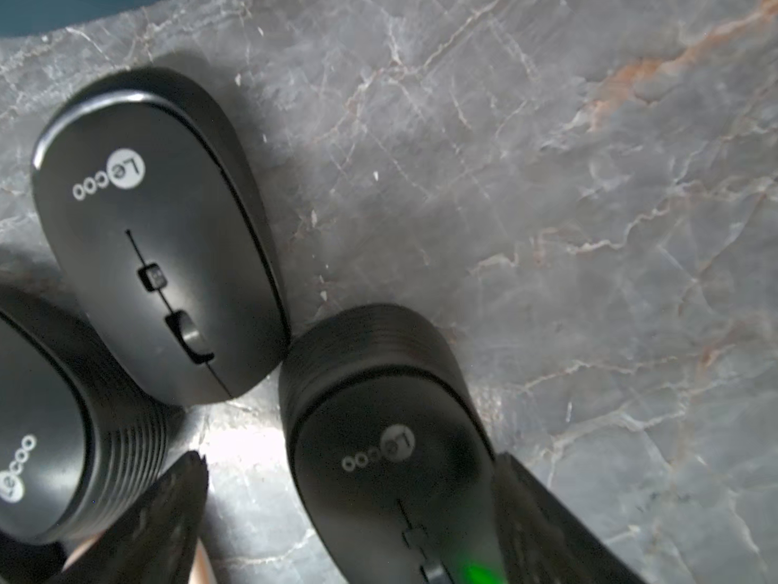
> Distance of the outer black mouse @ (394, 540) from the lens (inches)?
3.7
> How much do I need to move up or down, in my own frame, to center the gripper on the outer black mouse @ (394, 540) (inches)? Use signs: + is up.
-0.6
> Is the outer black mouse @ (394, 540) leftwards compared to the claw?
No
